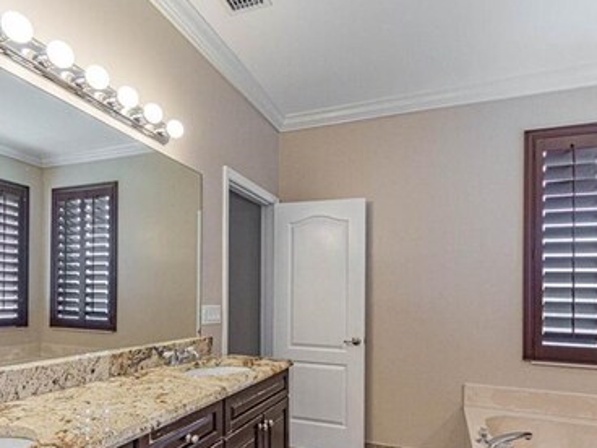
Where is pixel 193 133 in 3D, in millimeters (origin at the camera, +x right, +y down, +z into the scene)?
(-580, -484, 2364)

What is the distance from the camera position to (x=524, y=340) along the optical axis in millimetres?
2700

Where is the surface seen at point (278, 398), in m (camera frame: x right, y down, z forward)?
(-0.10, 0.89, 2.02)

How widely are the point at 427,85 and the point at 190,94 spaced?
1678 millimetres

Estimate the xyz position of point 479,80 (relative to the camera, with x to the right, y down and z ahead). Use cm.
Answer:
(125, -97, 296)

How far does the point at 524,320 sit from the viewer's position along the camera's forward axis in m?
2.72

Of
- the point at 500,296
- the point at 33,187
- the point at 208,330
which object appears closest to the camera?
the point at 33,187

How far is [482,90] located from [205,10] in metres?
1.93

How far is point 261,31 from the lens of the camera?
244cm

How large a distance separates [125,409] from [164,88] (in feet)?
5.10

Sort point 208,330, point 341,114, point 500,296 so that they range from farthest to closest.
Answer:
point 341,114 > point 500,296 > point 208,330

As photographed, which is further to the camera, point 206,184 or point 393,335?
point 393,335

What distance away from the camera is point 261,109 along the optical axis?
325 cm

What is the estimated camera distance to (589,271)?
261cm

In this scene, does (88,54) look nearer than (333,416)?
Yes

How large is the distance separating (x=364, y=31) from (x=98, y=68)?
147 centimetres

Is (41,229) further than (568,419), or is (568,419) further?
(568,419)

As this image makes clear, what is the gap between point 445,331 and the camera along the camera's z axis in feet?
9.54

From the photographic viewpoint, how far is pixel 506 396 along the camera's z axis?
105 inches

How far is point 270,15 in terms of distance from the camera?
7.57ft

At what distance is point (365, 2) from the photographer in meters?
2.21

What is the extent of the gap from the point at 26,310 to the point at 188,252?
0.87 meters

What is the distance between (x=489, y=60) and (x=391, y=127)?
78 centimetres
